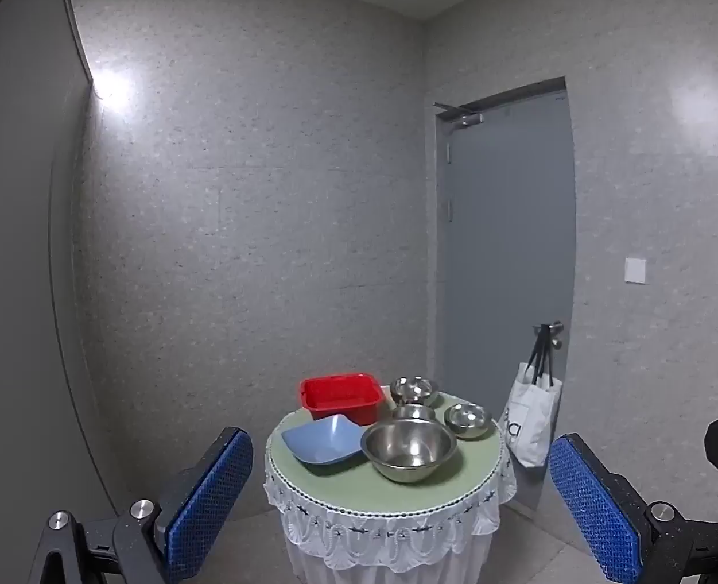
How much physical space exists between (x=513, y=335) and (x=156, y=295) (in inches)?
61.83

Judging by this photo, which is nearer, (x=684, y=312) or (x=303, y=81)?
(x=684, y=312)

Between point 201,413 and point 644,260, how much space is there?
1.921 metres

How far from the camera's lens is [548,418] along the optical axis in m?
1.323

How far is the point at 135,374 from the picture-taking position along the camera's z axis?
1300 millimetres

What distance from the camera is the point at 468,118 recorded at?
1.589m

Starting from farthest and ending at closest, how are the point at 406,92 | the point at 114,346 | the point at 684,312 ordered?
1. the point at 406,92
2. the point at 114,346
3. the point at 684,312

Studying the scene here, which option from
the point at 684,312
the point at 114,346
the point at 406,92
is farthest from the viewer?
the point at 406,92

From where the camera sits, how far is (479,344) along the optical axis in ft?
5.615

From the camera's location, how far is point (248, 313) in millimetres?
1549

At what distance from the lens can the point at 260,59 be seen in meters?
1.338

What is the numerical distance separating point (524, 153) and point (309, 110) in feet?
3.249

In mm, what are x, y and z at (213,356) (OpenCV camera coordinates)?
(-651, 274, 1488)

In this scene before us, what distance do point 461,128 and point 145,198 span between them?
150.5 cm

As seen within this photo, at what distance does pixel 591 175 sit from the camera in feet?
3.531

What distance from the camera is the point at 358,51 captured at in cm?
158.2

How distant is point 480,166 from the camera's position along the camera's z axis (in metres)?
1.575

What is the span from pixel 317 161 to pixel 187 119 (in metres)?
0.646

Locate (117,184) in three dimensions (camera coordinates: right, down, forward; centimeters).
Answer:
(-97.9, -44.9, 115.8)

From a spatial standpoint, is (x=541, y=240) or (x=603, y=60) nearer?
(x=603, y=60)

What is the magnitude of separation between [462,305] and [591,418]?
0.875 meters

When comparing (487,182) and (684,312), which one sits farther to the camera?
(487,182)

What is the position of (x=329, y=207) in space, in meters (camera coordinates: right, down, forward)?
(-0.143, -0.406, 1.682)
